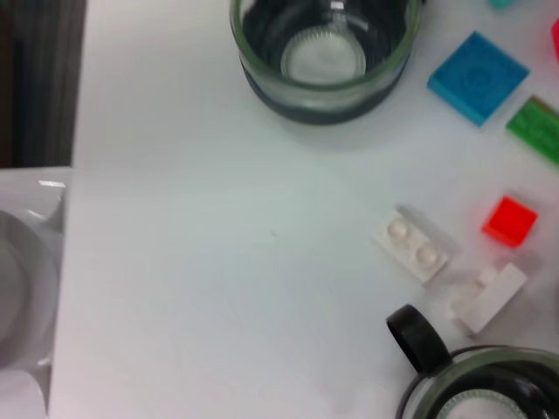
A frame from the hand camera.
Estimate the distance between the camera and point (149,369). -> 8.9 inches
whether point (482,180) is farther from the viewer than point (29,175) -> No
Which lies at a shorter distance from the camera: point (279,353) or point (164,65)? -> Point (279,353)
How much distance separates the camera from point (387,338)? -> 8.8 inches
Let me know the depth of point (300,195). -> 9.5 inches
How far from point (482,180) is point (279,353)? -> 4.6 inches
